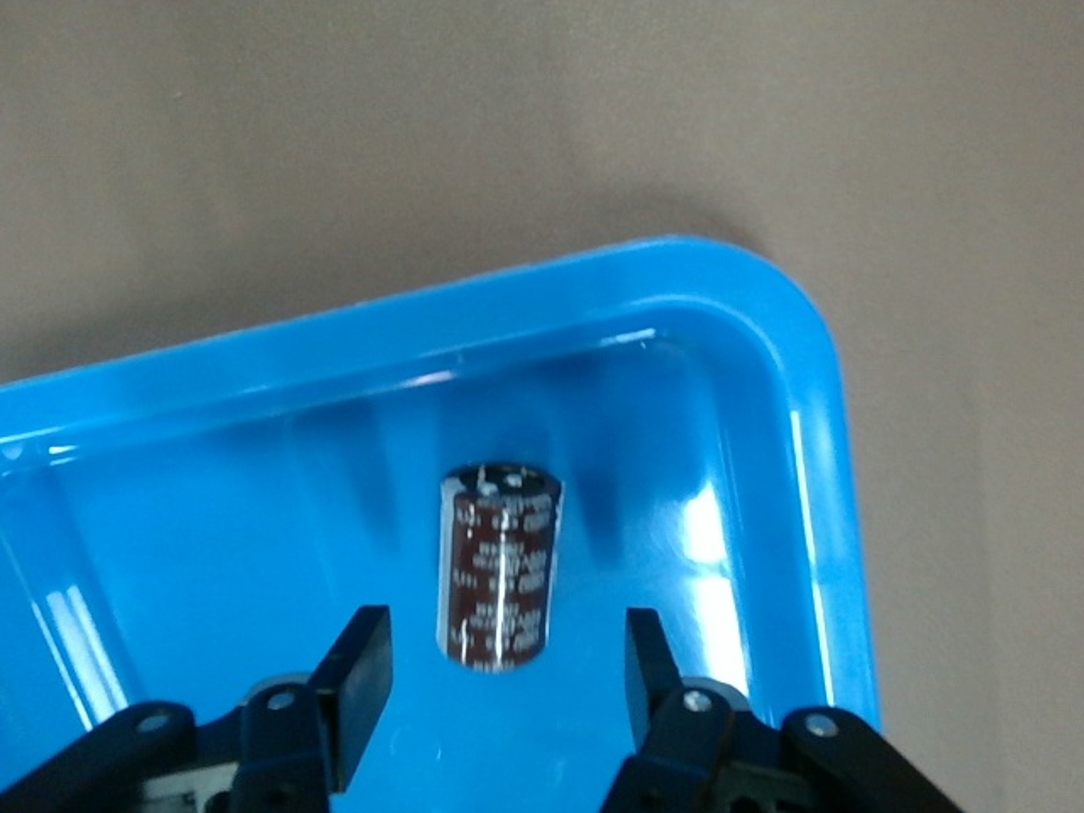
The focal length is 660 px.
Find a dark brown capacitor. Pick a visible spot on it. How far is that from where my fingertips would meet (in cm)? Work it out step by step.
Where the fingertips would meet: pixel (506, 661), depth ≈ 16.4 cm
Dark brown capacitor: pixel (498, 568), depth ≈ 15.5 cm
Forward = object depth - fingertip depth = 15.5 - 16.4 = -0.9 cm
Right of the fingertips ≈ -0.1 cm
Down from the fingertips ≈ -2.6 cm
Total distance = √(forward² + right² + down²) = √((-0.9)² + (-0.1)² + (-2.6)²) = 2.8 cm
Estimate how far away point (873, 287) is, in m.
0.164
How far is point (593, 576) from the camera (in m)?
0.186
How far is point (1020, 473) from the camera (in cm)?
17.3
